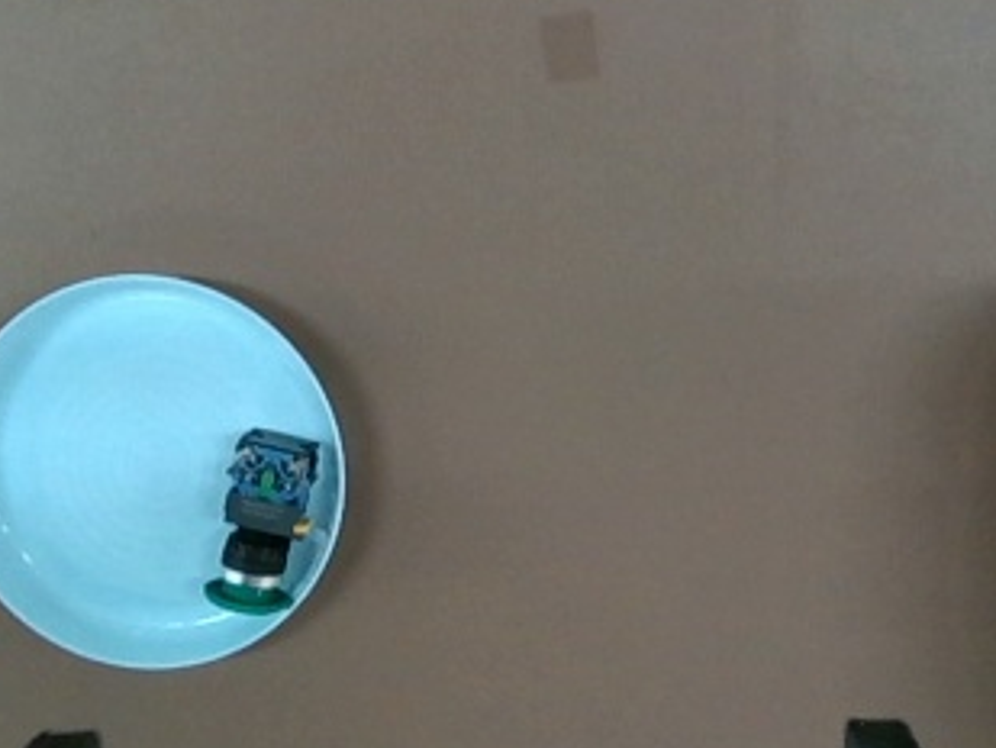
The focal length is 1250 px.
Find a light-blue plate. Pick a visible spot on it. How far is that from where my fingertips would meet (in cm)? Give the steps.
Where the fingertips would meet: at (482, 747), depth ≈ 16.4 cm
Light-blue plate: at (104, 414), depth ≈ 58.5 cm
Forward = object depth − fingertip depth = 58.5 − 16.4 = 42.1 cm
Right of the fingertips ≈ -20.4 cm
Down from the fingertips ≈ 0.3 cm
Distance = √(forward² + right² + down²) = √(42.1² + (-20.4)² + 0.3²) = 46.8 cm
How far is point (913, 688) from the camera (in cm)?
58.6
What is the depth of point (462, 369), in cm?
58.0
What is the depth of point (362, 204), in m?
0.574
